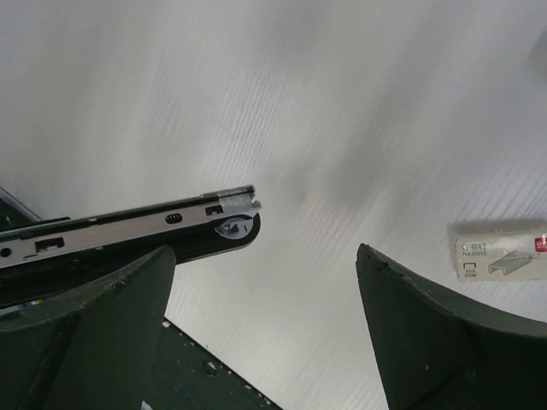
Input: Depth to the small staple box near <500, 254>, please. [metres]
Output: 0.201 metres, roughly.
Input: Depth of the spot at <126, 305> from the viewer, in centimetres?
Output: I'd estimate 9.8 centimetres.
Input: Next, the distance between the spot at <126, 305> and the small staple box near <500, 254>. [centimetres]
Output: Straight line: 20.9 centimetres.
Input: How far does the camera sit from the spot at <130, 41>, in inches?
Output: Its depth is about 11.9 inches.
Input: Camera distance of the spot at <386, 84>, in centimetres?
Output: It's 22.4 centimetres away.
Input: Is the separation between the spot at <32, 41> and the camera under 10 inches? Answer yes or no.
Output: No
